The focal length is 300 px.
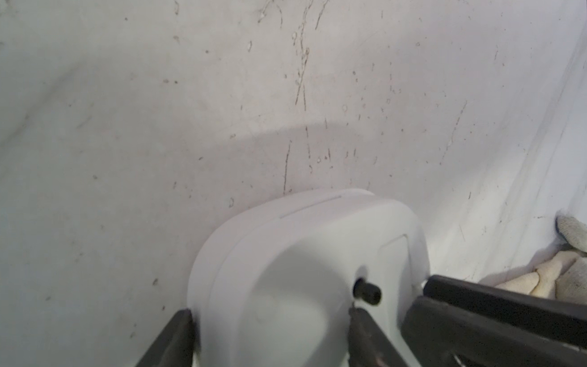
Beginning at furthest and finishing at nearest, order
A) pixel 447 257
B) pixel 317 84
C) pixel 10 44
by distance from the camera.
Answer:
1. pixel 447 257
2. pixel 317 84
3. pixel 10 44

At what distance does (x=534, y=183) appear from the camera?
0.300 meters

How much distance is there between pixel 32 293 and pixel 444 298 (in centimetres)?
13.7

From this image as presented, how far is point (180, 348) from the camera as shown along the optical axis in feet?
0.258

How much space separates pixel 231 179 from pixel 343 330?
61 millimetres

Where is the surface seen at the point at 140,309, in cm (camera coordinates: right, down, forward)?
(-5.1, 3.9, 10.0)

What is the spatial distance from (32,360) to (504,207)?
0.307 meters

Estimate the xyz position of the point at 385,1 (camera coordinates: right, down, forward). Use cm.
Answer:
(5.1, -9.5, 16.3)

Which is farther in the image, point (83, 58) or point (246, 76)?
point (246, 76)

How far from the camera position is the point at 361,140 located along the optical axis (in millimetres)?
158

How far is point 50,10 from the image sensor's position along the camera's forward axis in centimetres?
7.8

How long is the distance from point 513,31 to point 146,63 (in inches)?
12.10

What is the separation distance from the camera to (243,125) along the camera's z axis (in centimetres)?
11.7

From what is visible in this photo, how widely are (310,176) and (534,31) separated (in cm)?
30.1

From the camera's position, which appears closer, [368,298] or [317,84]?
[368,298]

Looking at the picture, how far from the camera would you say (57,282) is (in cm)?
8.6

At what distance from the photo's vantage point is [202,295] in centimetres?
9.5

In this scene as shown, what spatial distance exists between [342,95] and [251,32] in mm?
54

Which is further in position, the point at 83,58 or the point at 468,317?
the point at 468,317

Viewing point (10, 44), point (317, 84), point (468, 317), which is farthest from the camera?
point (317, 84)

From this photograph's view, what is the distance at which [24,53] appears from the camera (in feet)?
0.249

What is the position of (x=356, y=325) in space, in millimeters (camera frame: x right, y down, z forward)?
(18, 39, 94)

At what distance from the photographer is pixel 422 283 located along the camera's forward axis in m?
0.128
